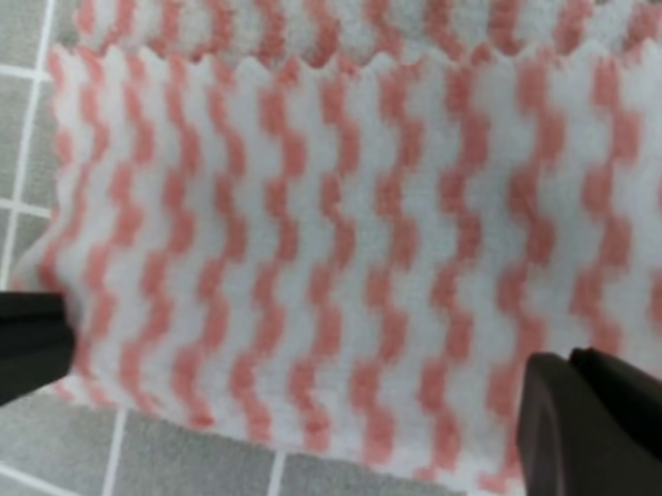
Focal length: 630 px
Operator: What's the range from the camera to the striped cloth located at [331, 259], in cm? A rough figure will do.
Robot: approx. 15 cm
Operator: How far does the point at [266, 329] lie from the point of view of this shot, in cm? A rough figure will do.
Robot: approx. 16 cm
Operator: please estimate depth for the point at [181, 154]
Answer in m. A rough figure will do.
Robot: approx. 0.17 m
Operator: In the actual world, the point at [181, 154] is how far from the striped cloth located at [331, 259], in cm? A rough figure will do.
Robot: approx. 5 cm
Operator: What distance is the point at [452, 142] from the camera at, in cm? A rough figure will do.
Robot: approx. 14 cm
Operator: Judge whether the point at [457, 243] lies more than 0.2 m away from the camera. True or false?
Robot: false
